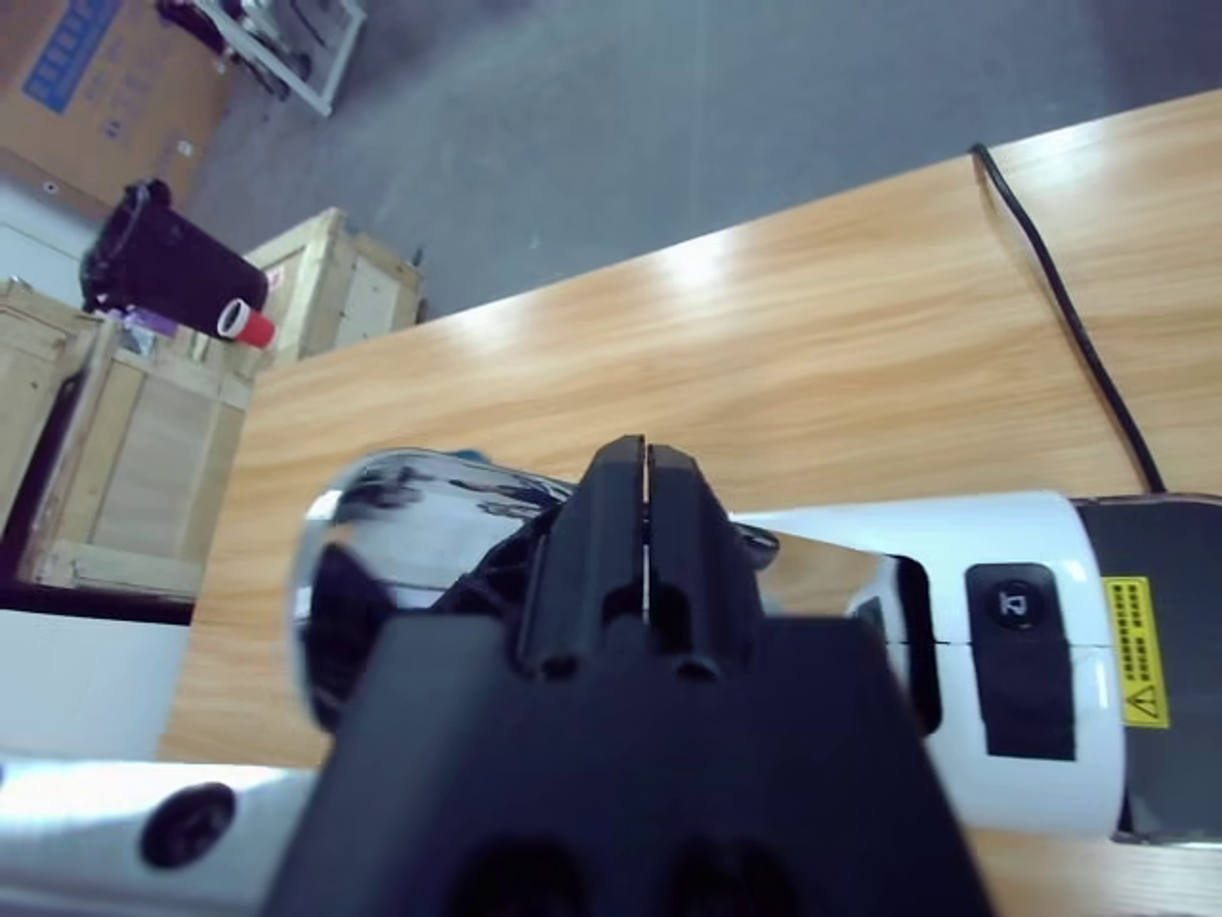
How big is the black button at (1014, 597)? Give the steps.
Real size: about 1.3 cm
Opposite edges: (1014, 579), (1014, 629)
Size in pixels = 629 - 579 = 50 px
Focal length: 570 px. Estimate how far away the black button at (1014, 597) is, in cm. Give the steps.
Distance from the camera = focal length * real size / size in pixels = 570 * 1.3 / 50 = 14.8 cm
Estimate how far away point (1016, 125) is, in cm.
117.6
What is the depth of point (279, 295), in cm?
133.0
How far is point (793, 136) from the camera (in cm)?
145.3
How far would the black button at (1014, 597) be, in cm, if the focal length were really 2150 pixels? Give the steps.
Distance from the camera = focal length * real size / size in pixels = 2150 * 1.3 / 50 = 55.9 cm
